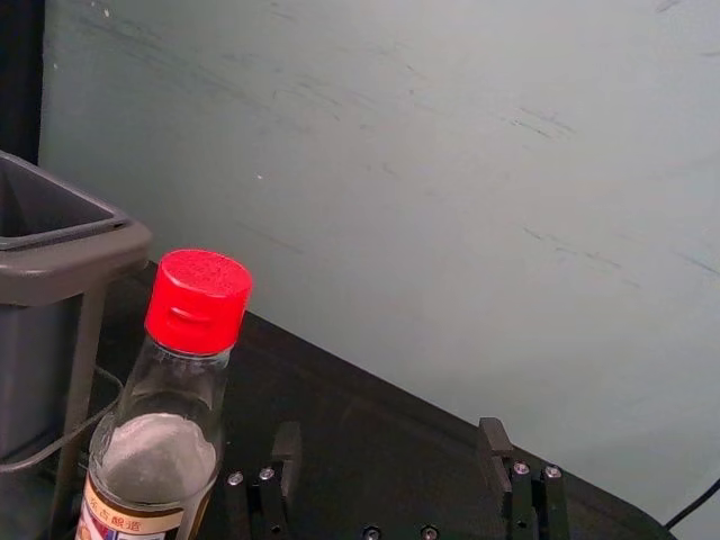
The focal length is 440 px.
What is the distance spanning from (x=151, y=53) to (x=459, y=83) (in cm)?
48.6

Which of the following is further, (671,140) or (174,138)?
(174,138)

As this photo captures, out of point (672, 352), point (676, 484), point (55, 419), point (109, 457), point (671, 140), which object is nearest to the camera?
point (109, 457)

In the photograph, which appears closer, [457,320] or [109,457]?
[109,457]

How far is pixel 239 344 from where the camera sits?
0.394 meters

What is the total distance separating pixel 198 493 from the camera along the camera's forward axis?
0.160 m

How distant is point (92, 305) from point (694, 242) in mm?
694

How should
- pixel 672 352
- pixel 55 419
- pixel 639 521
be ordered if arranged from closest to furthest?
pixel 55 419 → pixel 639 521 → pixel 672 352

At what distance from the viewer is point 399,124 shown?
0.635 m

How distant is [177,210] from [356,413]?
0.560 metres

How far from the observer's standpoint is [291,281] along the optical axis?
2.495 feet

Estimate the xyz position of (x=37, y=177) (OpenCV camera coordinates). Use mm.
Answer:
(-125, -37, 171)

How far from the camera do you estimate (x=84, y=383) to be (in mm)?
167

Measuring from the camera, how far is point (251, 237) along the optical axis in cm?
75.4

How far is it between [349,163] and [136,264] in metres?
0.538

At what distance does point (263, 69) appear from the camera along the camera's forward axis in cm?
66.0

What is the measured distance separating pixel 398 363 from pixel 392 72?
1.506ft

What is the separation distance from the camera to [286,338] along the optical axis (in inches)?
16.92

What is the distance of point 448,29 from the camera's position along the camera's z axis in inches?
22.86

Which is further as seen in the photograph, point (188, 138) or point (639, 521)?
point (188, 138)

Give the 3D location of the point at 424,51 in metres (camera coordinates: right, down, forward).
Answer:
(0.089, -0.298, 0.596)

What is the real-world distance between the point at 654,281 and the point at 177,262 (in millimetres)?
669

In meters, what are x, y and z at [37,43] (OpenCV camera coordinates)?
(-0.523, -0.371, 0.715)
